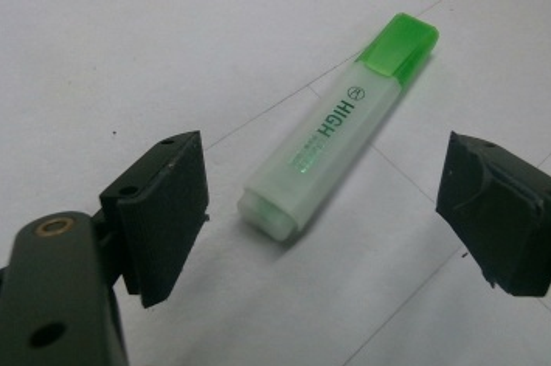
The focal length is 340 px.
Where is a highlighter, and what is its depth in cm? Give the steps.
Pixel: (337, 129)
Opposite edges: (315, 105), (365, 142)
Apparent size = sqrt((365 - 315)**2 + (142 - 105)**2) = 62 px
Physical size ~ 2.4 cm
Depth = focal length * physical size / apparent size = 340 * 2.4 / 62 = 13.2 cm
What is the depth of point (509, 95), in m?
0.153
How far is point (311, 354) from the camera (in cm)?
10.6
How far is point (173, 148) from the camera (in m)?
0.091
